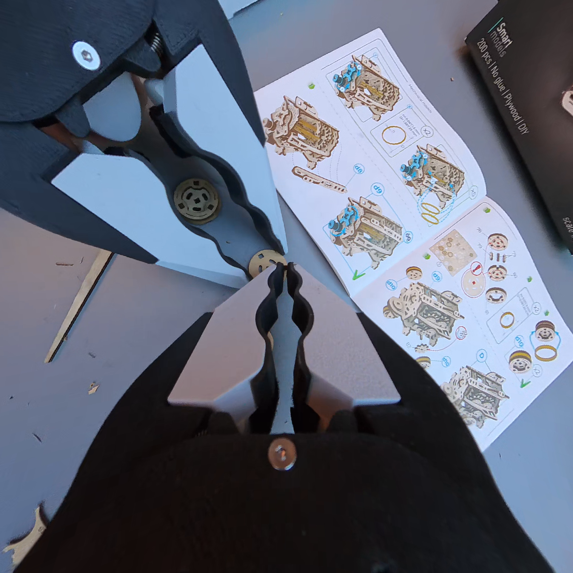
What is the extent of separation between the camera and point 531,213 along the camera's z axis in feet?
0.645

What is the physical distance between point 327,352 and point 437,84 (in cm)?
23.8

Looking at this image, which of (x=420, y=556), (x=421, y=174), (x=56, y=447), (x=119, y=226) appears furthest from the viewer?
(x=421, y=174)

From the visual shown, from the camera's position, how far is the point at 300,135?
0.168m

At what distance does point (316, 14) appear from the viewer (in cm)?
17.6

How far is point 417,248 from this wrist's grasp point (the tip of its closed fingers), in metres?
0.102

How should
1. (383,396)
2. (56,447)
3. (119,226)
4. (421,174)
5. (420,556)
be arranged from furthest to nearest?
(421,174) > (56,447) > (119,226) > (383,396) > (420,556)

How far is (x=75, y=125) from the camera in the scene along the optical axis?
0.236 ft

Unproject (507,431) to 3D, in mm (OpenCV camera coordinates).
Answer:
(168, 110, 183)

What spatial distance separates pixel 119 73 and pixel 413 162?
180mm

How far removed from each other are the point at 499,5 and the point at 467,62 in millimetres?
33

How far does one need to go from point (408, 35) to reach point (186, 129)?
0.705 feet

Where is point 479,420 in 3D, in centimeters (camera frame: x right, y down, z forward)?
(14.4, 10.0, 17.9)

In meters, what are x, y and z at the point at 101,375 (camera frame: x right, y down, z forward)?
(-0.108, 0.052, 0.140)

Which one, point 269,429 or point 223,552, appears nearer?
point 223,552

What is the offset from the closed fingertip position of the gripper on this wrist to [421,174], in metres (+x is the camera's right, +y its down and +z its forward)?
(0.102, -0.070, 0.024)

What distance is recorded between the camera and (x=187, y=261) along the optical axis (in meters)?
0.109

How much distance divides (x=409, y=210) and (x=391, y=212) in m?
0.015

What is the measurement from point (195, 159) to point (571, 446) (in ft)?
1.173

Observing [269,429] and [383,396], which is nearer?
[383,396]

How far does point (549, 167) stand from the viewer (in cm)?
17.8

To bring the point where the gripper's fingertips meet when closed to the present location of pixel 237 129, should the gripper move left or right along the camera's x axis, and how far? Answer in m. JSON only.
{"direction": "left", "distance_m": 0.019}

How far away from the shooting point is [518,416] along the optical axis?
7.28 inches

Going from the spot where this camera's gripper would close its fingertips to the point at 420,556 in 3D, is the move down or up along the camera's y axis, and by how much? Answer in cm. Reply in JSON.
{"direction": "down", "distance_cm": 5.6}

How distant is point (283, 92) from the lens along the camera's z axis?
0.552ft

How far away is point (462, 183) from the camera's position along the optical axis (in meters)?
0.183

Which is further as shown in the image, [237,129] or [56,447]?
[56,447]
